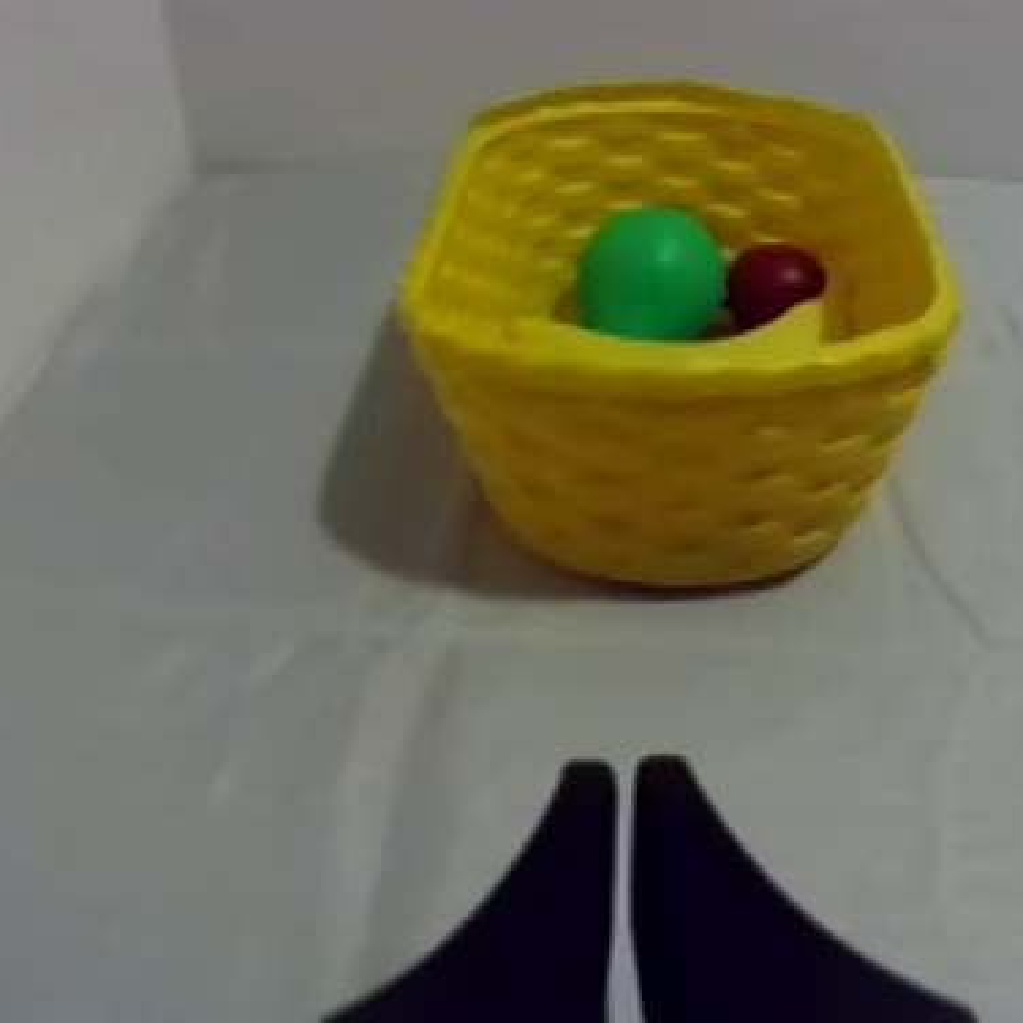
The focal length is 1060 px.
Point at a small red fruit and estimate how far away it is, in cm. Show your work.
Position in the image: (776, 276)
Endpoints: (727, 301), (815, 257)
Span in the image = √((815 − 727)² + (301 − 257)²) = 98 px
Actual span ≈ 4.5 cm
Depth = focal length × actual span ÷ span in the image = 1060 × 4.5 ÷ 98 = 48.7 cm
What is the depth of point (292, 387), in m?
0.49
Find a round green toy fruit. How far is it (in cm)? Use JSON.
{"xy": [648, 270], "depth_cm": 45.2}
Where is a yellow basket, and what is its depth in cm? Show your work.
Position in the image: (678, 450)
Endpoints: (406, 334), (953, 334)
Span in the image = 953 − 406 = 547 px
Actual span ≈ 17.5 cm
Depth = focal length × actual span ÷ span in the image = 1060 × 17.5 ÷ 547 = 33.9 cm
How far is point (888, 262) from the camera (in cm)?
39.7
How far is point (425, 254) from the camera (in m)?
0.37
